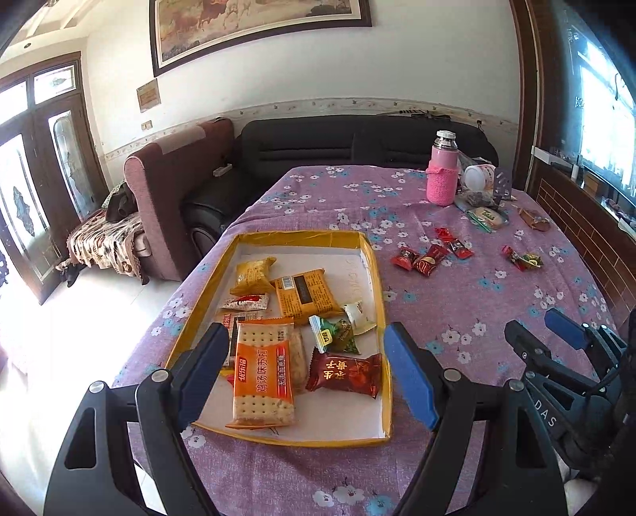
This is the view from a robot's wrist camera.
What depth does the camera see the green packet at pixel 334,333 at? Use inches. Looks like 10.0 in.
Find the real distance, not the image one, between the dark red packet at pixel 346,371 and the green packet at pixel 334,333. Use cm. Just about 4.5 cm.
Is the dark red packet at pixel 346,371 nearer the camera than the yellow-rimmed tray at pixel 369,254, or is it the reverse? I'd say the dark red packet.
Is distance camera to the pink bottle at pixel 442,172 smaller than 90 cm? Yes
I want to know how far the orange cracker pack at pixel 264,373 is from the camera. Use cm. Close to 22.2 cm.
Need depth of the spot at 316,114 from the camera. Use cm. It's about 159.4 cm away.
